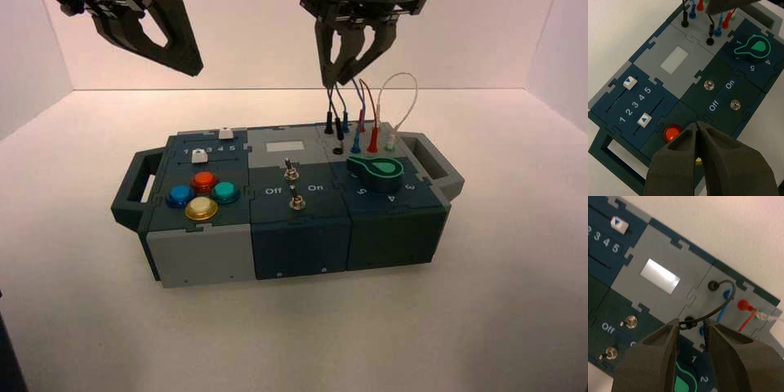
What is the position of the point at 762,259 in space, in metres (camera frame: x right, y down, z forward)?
(0.131, -0.059, 0.303)

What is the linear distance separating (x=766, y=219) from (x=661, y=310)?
0.237 meters

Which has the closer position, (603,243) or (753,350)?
(753,350)

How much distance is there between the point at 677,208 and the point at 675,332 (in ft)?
0.736

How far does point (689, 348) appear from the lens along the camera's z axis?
23.3cm

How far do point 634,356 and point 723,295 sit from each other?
6.61 inches

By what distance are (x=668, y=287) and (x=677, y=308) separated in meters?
0.030

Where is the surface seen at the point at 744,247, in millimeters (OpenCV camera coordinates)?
(99, -79, 298)

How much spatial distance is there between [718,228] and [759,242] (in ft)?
0.251

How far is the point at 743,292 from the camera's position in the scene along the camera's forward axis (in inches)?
8.87

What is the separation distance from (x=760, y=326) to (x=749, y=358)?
170mm

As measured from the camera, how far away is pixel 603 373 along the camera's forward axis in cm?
33.3

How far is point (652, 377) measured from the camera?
68 mm

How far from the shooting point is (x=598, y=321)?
236mm

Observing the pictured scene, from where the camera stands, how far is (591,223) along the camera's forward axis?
22.7 centimetres

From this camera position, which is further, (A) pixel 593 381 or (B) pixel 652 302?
(A) pixel 593 381

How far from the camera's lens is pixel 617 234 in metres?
0.227

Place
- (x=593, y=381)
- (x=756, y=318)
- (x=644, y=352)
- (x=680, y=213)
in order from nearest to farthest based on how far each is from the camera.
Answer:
(x=644, y=352) < (x=756, y=318) < (x=680, y=213) < (x=593, y=381)

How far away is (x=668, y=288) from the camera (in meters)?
0.230

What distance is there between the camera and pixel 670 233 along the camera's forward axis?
0.741ft

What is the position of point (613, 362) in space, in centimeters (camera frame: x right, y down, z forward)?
(-10.2, 9.7, 24.0)

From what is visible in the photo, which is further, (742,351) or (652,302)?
(652,302)

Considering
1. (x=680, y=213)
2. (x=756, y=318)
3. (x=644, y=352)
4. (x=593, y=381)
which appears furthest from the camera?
(x=593, y=381)
